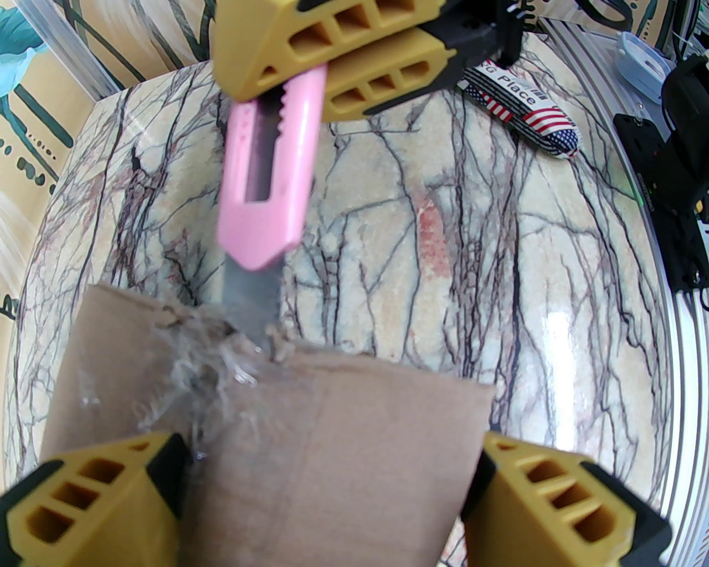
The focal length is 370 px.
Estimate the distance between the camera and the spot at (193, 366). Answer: approximately 9.4 cm
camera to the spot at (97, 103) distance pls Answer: approximately 48.5 cm
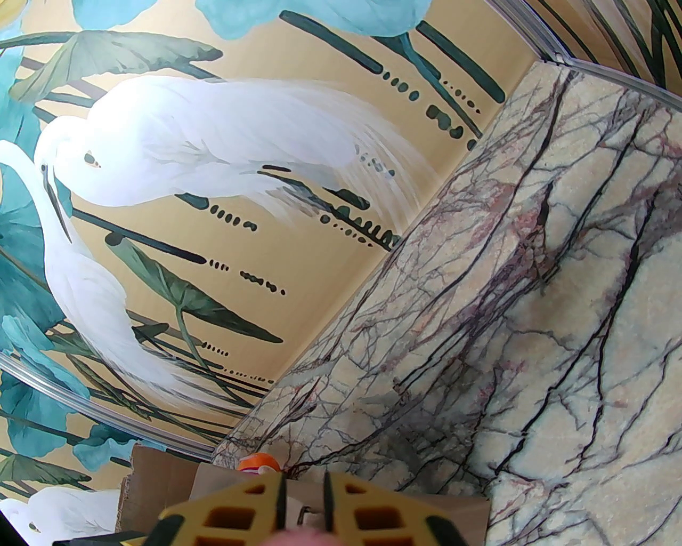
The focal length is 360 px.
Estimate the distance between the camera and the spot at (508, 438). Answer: approximately 22.3 cm
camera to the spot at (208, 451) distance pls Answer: approximately 91.2 cm
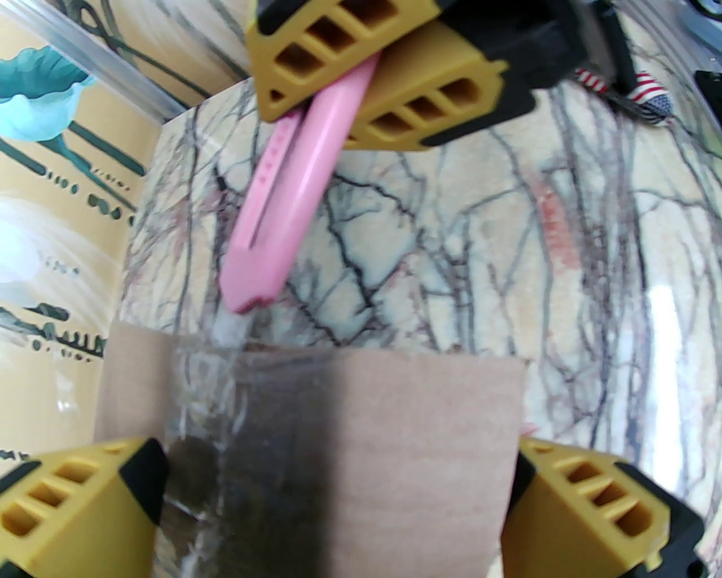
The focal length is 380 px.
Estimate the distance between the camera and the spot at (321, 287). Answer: approximately 29.8 cm
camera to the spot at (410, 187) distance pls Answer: approximately 28.7 cm
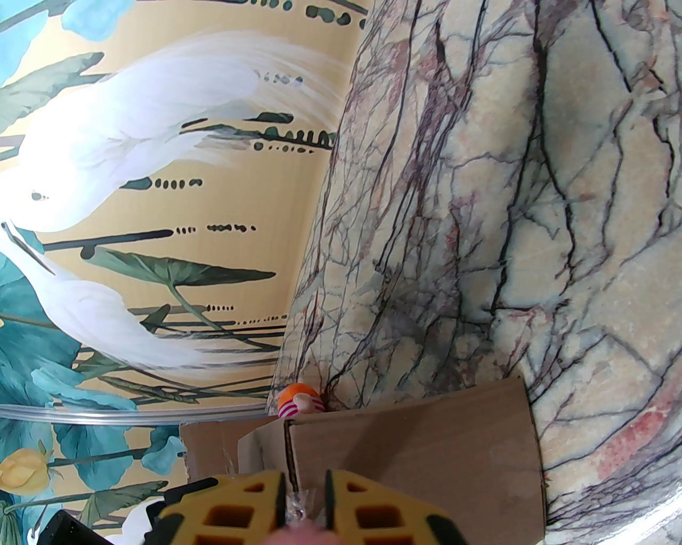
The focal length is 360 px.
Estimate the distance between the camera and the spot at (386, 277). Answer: approximately 37.6 cm
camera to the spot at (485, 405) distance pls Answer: approximately 18.4 cm
